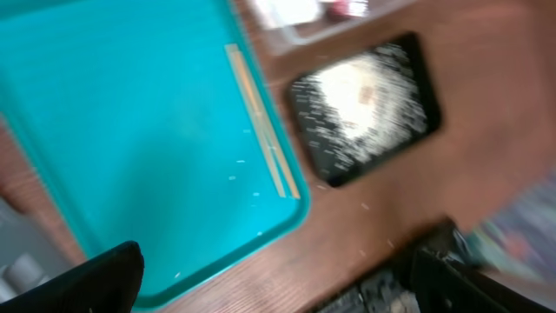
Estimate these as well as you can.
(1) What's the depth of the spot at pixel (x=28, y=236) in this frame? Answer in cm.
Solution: 31.3
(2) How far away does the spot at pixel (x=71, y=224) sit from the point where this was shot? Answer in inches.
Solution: 13.6
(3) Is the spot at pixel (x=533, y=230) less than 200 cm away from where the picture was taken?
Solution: yes
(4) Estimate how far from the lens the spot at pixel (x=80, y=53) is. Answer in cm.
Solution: 34.8
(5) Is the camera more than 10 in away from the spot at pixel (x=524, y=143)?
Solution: yes
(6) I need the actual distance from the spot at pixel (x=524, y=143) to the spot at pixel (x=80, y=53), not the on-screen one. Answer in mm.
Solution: 885
